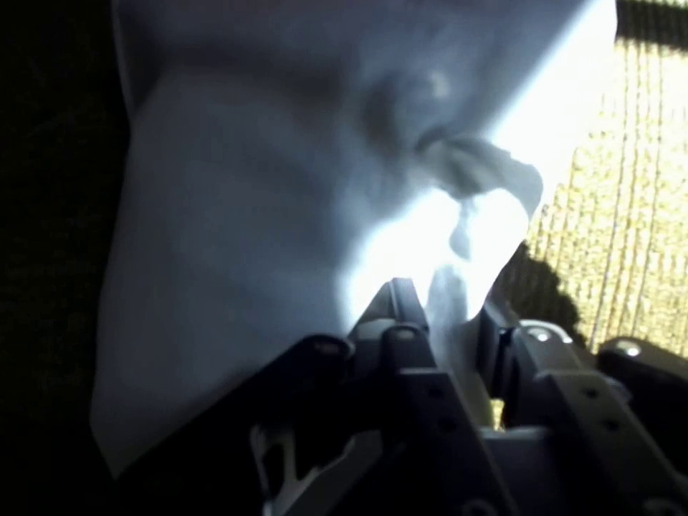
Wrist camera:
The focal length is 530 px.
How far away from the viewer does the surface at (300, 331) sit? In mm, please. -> 155 millimeters
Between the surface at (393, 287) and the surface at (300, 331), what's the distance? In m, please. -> 0.031 meters
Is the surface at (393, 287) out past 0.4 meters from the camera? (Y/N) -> N
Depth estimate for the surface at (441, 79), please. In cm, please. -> 15.8 centimeters
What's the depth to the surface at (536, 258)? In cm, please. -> 16.9 centimeters
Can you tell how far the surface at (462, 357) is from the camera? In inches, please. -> 6.1 inches
